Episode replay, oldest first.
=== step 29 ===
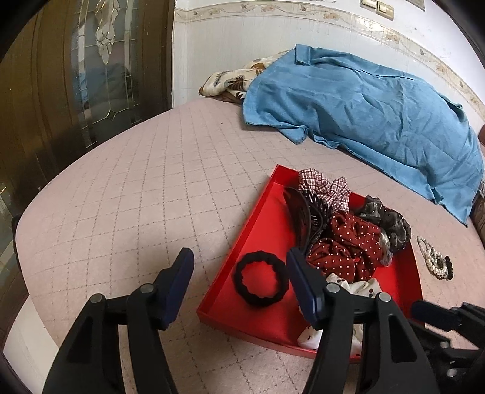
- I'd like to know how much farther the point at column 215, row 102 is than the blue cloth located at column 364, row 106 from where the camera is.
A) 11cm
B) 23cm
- B
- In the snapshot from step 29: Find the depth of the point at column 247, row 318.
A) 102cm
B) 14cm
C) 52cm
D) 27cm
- B
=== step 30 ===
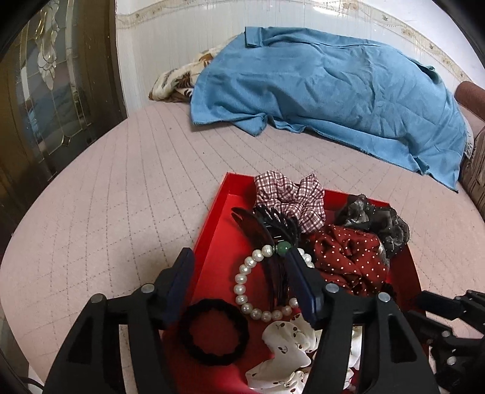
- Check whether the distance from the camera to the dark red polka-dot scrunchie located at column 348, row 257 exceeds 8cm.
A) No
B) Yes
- B
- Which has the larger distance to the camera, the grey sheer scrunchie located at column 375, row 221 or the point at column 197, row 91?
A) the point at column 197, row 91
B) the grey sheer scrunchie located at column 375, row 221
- A
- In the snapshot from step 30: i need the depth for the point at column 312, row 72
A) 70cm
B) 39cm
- B
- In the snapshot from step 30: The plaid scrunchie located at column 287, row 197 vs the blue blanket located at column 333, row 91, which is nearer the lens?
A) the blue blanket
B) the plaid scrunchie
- B
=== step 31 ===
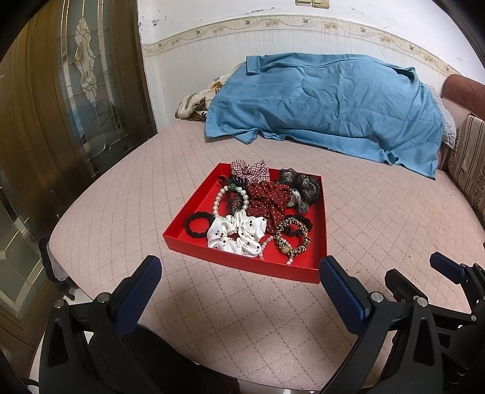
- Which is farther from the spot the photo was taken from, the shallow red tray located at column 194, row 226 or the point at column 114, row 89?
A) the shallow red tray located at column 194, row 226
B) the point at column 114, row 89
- B
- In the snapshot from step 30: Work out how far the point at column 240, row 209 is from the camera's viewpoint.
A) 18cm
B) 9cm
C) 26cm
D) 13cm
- A
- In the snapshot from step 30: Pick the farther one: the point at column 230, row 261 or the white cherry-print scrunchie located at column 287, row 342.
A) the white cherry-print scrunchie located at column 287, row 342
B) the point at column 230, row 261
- B
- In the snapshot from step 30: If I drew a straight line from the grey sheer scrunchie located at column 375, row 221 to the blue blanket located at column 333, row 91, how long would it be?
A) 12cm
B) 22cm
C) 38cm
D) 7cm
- C
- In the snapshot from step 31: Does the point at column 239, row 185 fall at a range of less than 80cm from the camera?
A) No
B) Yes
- B
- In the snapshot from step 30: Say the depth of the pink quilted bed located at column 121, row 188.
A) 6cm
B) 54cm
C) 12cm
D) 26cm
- D
